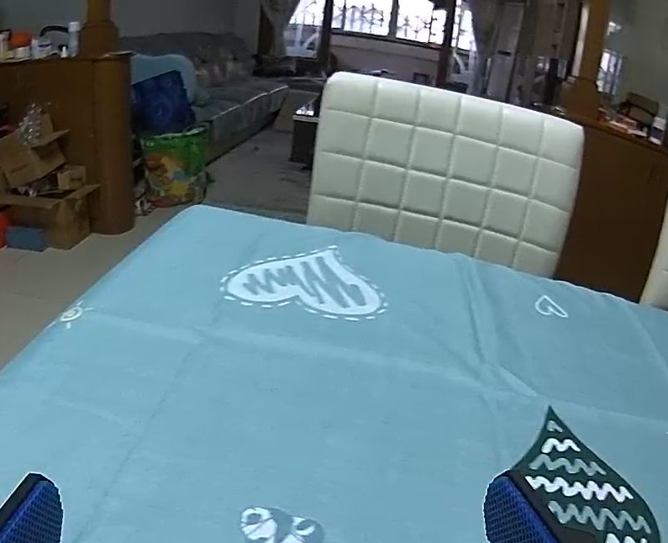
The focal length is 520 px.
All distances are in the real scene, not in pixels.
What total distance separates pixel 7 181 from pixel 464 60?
4826 millimetres

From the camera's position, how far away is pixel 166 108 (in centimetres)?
262.7

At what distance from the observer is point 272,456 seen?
329 mm

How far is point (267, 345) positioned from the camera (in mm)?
439

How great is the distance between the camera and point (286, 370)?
414 millimetres

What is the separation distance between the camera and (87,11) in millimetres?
1932

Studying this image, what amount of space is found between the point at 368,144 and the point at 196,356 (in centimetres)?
45.1

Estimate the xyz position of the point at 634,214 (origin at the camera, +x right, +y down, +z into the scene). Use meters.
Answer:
(1.218, -0.263, 1.838)

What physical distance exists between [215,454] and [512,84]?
5.44m

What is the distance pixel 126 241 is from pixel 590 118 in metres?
2.08

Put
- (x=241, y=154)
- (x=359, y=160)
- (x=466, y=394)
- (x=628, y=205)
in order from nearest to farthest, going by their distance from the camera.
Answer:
1. (x=466, y=394)
2. (x=359, y=160)
3. (x=628, y=205)
4. (x=241, y=154)

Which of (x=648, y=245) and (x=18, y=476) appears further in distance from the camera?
(x=648, y=245)

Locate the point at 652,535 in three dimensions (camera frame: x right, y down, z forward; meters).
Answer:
(0.246, 0.183, 0.296)

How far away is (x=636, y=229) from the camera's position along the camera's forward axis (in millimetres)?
1856

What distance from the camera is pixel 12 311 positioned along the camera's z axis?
1.67 m

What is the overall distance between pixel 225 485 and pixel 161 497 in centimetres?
4.2

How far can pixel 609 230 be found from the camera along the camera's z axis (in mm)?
1891

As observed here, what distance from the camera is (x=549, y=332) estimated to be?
0.53 meters

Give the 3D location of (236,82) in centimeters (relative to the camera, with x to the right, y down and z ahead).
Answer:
(-86.5, -179.1, 459.4)

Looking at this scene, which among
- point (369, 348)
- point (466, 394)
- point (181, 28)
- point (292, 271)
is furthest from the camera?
point (181, 28)

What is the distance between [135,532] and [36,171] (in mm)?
2183

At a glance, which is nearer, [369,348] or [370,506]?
[370,506]

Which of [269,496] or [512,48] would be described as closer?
[269,496]
